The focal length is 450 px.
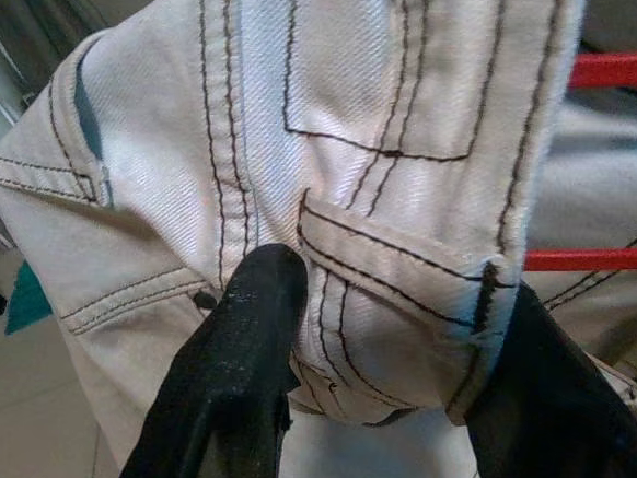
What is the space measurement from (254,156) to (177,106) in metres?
0.02

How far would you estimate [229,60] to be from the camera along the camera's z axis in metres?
0.09

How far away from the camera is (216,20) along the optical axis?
3.52 inches

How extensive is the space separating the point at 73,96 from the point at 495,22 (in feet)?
0.33

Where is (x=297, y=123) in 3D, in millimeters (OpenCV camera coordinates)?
(-4, -24, 91)

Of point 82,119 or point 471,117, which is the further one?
point 82,119

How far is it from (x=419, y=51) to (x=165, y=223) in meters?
0.07

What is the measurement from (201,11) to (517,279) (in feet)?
0.26

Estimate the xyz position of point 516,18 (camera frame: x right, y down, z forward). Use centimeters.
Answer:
(2.7, -3.0, 5.9)

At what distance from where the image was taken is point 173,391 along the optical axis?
0.207 ft

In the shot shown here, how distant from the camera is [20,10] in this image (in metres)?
0.95

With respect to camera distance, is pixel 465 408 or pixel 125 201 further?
pixel 125 201

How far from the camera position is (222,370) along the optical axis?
6.2cm

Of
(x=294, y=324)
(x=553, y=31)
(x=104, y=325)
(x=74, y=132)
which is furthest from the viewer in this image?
(x=104, y=325)

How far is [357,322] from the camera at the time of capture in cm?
8.7

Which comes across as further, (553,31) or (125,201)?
(125,201)

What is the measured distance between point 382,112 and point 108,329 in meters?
0.12

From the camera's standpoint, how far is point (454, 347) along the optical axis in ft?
0.23

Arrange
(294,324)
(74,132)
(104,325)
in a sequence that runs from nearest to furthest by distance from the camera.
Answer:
(294,324)
(74,132)
(104,325)

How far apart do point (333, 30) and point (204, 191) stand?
0.156 ft

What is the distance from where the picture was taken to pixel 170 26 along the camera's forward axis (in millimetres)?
96

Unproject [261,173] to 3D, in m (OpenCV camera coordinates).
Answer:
(-0.012, -0.014, 0.095)

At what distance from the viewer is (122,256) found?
0.428 ft
